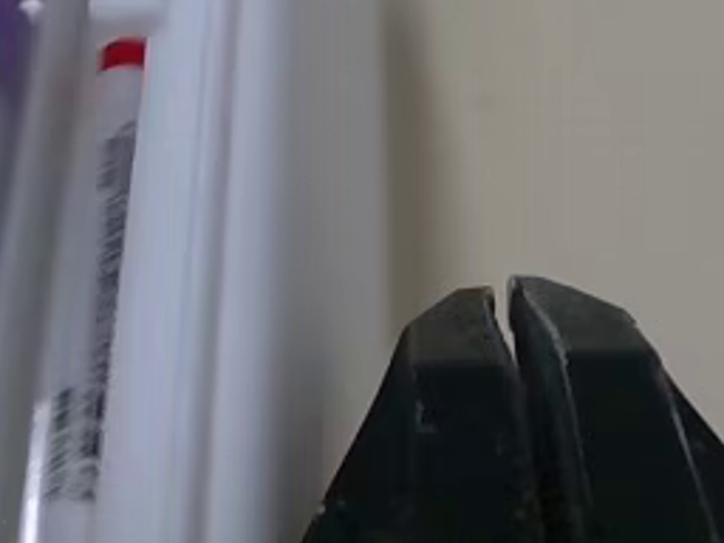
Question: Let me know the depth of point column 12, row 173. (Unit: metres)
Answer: 0.200

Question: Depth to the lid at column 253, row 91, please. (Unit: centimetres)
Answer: 9.7

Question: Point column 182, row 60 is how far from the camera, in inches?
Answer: 3.8

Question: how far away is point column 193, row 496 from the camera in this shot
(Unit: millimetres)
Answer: 78

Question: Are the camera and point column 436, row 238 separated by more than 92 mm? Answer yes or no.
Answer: yes

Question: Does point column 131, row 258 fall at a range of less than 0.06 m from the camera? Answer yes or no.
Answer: no

